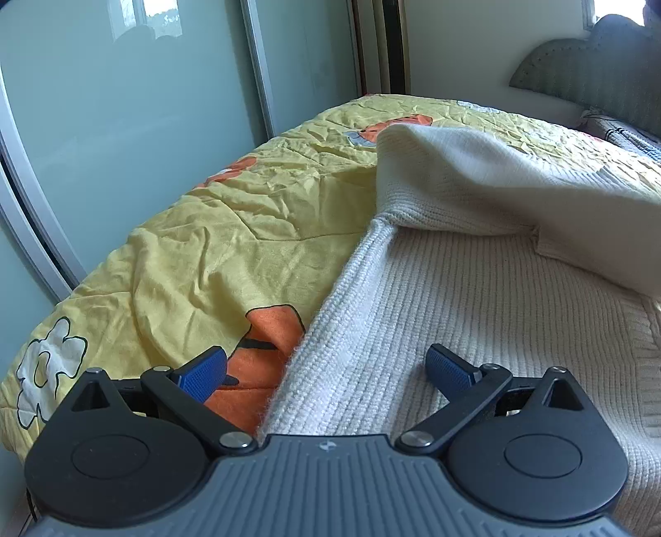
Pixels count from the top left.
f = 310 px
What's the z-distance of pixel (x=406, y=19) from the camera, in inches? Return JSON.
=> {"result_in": 40.9}
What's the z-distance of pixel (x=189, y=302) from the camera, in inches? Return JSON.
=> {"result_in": 8.1}
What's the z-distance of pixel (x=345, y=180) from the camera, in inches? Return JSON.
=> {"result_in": 12.5}
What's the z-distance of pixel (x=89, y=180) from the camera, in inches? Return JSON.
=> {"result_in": 18.6}
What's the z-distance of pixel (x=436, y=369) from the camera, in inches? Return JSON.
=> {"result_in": 5.0}
